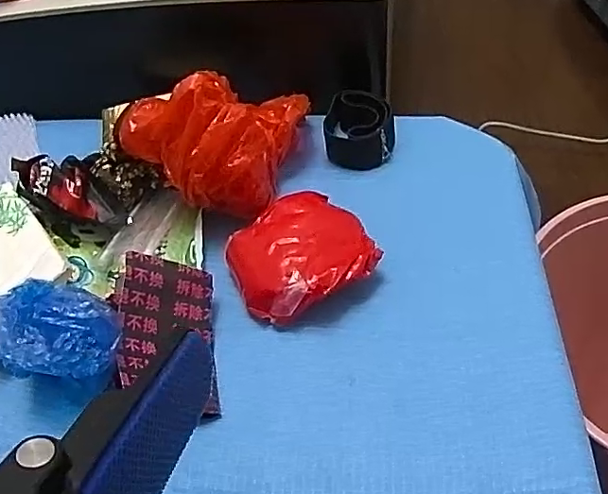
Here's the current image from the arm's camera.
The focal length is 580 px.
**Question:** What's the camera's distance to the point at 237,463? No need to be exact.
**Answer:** about 23 centimeters

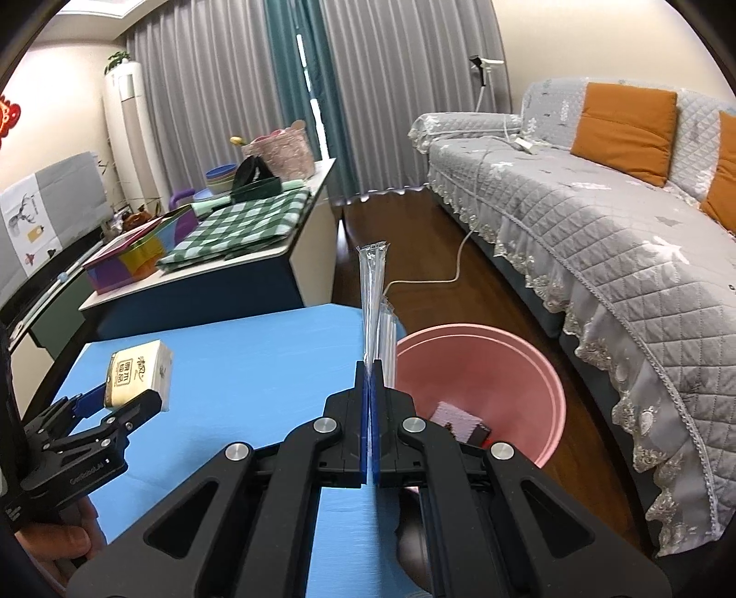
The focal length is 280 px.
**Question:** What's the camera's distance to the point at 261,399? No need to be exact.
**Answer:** about 30 centimeters

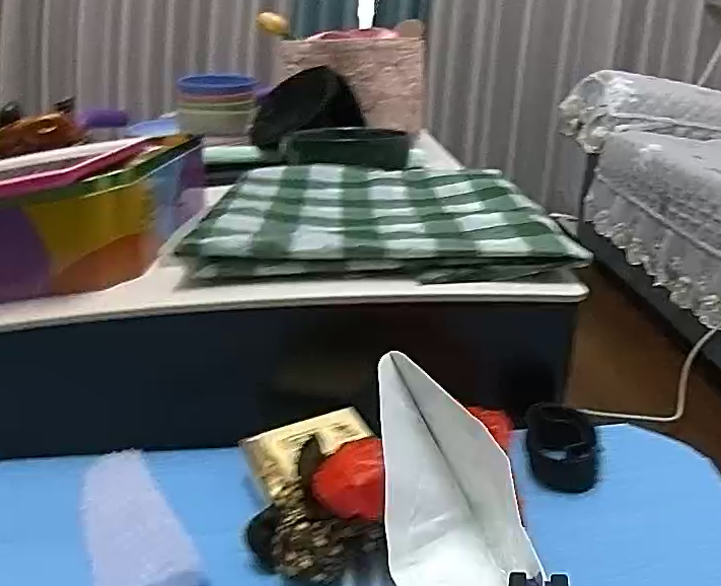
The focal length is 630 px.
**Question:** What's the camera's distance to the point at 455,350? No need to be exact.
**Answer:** about 38 centimeters

